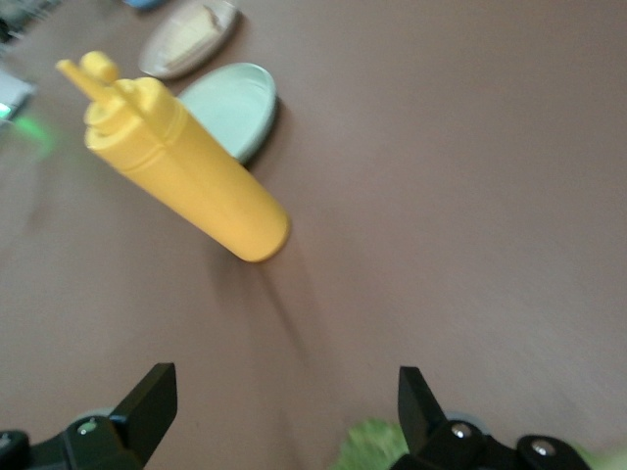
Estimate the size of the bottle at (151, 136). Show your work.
True span ≈ 20.1 cm
Edge pixels: (57, 63), (285, 240)
Apparent span = √((285 − 57)² + (240 − 63)²) = 289 px
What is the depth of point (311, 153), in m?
0.388
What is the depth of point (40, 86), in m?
0.981
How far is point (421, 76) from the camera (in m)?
0.370
